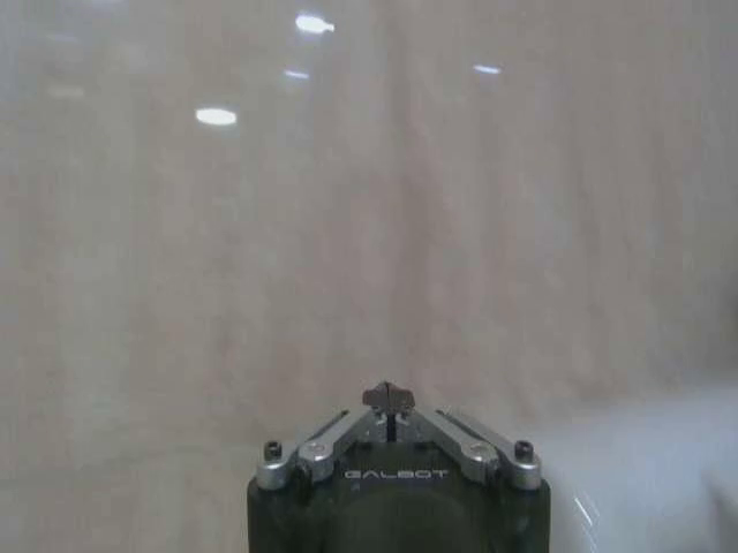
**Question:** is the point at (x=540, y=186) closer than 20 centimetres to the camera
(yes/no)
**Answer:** No

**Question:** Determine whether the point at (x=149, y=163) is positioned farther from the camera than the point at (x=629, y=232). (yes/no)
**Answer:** No

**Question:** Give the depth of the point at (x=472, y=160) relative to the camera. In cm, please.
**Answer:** About 41.7 centimetres

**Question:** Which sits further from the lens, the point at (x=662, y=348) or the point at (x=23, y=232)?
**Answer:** The point at (x=662, y=348)

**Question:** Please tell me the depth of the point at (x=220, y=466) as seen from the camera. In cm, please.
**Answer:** About 30.1 centimetres

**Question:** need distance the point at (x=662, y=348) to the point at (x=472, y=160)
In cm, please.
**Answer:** About 35.4 centimetres

